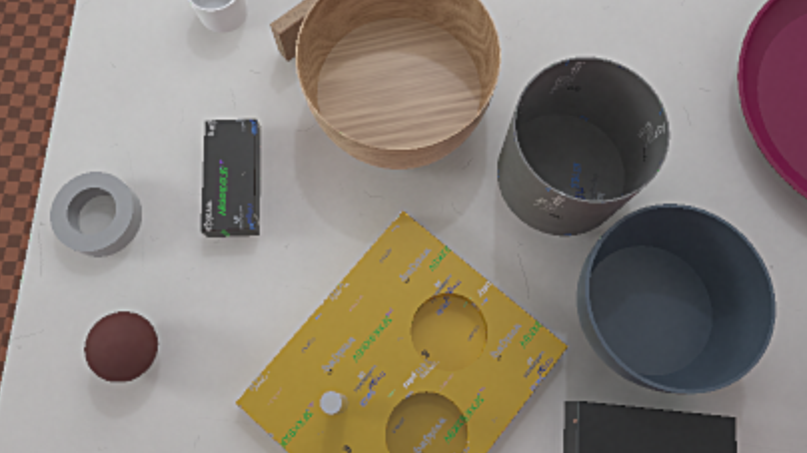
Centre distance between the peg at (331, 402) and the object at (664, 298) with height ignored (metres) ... 0.206
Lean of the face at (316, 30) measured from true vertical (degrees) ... 4
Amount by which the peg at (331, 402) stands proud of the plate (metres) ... 0.055
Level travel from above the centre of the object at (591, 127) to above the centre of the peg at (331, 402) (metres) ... 0.212
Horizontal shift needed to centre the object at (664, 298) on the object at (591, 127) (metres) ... 0.105
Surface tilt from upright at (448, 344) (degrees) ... 90
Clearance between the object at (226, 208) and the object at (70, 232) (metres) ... 0.045
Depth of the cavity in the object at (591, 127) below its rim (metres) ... 0.088
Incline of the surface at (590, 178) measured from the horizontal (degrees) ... 0
